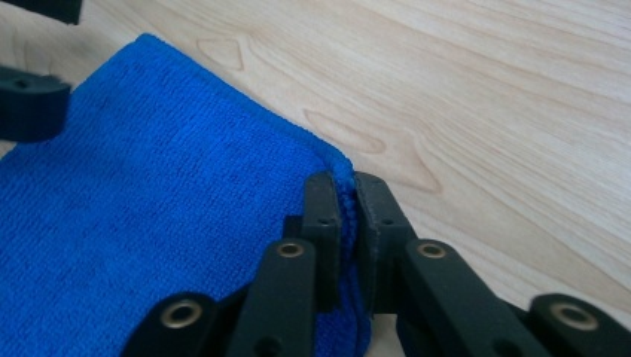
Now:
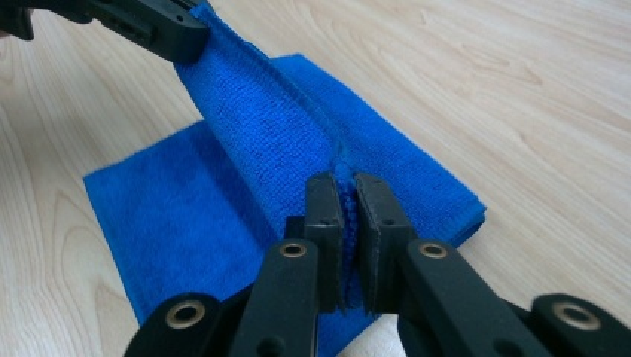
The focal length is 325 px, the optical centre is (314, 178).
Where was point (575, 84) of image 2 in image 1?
[499, 182]
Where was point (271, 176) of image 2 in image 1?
moved
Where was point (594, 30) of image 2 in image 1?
[523, 46]
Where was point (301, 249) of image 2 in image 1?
on the gripper
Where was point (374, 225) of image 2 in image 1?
on the gripper
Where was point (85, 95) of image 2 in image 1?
out of view
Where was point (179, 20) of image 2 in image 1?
moved
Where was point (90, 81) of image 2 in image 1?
out of view
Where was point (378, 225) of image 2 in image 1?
on the gripper
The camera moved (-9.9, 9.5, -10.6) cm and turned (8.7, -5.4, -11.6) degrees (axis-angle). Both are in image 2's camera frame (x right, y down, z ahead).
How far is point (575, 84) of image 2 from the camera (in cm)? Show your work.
Match in image 1: (499, 182)
Lens distortion: small
With the camera's turn undone = (499, 182) rotated by (-8.7, 5.4, 11.6) degrees = (537, 277)
Parallax in y = 277 - 84 = 193 px
Pixels from centre = 277 - 178 = 99 px
Depth = (focal length · move down - pixels from centre · move ahead) / parallax = (325 · 9.5 - 99 · (-10.6)) / 193 = (3087.5 - (-1049.4)) / 193 = 4136.9 / 193 = 21.4 cm
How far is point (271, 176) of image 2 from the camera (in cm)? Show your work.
Match in image 1: it moved, so can't triangulate
Depth by eye ≈ 10.9 cm
